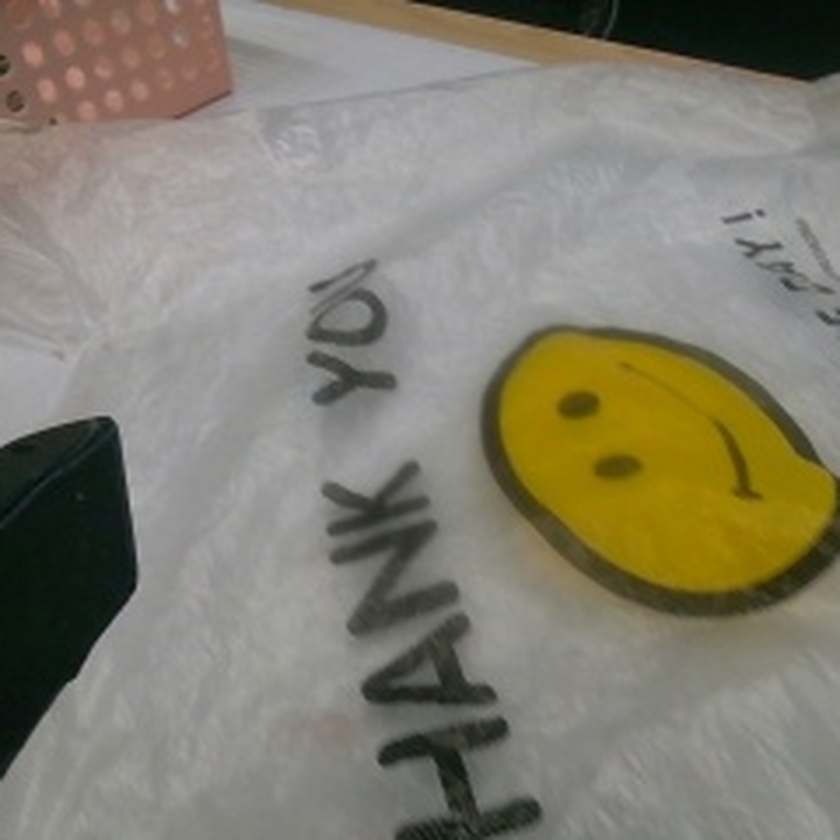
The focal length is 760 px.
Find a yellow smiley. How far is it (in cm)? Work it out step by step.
Position in the image: (659, 467)
Endpoints: (529, 338), (786, 596)
Span in the image = √((786 − 529)² + (596 − 338)²) = 364 px
Real span ≈ 10.9 cm
Depth = focal length × real span ÷ span in the image = 760 × 10.9 ÷ 364 = 22.8 cm
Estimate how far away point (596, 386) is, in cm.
23.0
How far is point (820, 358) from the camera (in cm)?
23.8
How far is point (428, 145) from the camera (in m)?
0.335
